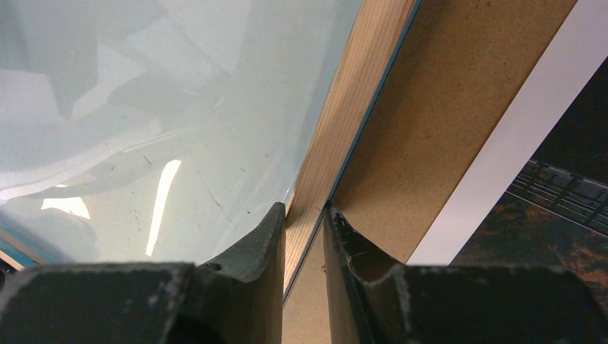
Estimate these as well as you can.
distance from the point at (49, 198) to the point at (416, 175)?
A. 30cm
B. 58cm
A.
How far back from the lens is the point at (431, 129)?
A. 25cm
B. 12cm
C. 17cm
D. 8cm
B.
How far do you reckon the point at (85, 221) is from the point at (431, 129)?
A. 27cm
B. 16cm
A.
Which of the point at (160, 203) and the point at (85, 221) is at the front, depth-wise?
A. the point at (160, 203)
B. the point at (85, 221)
A.
